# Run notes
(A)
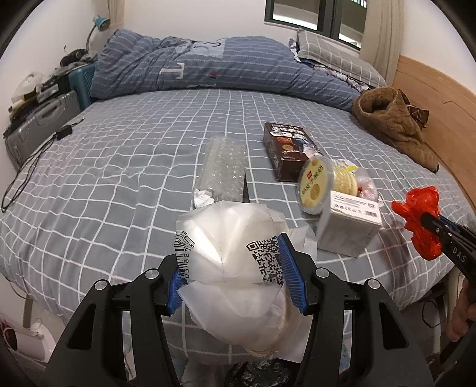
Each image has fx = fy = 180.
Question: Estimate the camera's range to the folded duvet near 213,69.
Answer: 699 millimetres.

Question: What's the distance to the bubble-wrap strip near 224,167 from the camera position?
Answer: 268 millimetres.

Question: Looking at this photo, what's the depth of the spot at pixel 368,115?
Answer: 571 millimetres.

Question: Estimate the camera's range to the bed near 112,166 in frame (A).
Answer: 305 millimetres.

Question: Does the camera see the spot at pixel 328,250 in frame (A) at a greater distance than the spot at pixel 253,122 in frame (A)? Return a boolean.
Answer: False

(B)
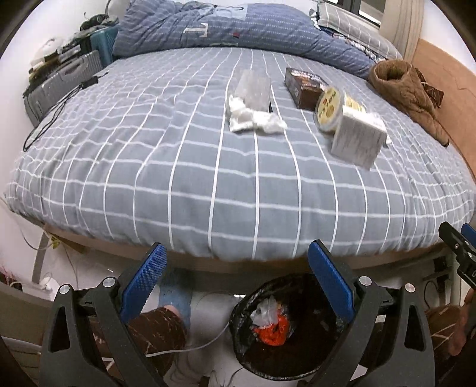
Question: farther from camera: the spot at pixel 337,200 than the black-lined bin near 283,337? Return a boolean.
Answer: False

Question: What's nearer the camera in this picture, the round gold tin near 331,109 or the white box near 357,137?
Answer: The white box.

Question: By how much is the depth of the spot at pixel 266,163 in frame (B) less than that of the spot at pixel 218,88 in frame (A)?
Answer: 578 millimetres.

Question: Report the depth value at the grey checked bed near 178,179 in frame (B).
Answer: 197 millimetres.

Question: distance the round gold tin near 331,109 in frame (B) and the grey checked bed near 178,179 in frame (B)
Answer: 257 millimetres.

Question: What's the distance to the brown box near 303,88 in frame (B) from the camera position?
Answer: 284 millimetres.

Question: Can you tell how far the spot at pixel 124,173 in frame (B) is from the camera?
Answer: 201 millimetres.

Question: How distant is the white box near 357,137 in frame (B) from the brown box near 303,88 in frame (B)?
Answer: 153 millimetres.

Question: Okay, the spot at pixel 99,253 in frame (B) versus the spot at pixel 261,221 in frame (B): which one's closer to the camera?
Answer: The spot at pixel 261,221 in frame (B).

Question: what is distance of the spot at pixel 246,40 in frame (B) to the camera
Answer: 666 millimetres.

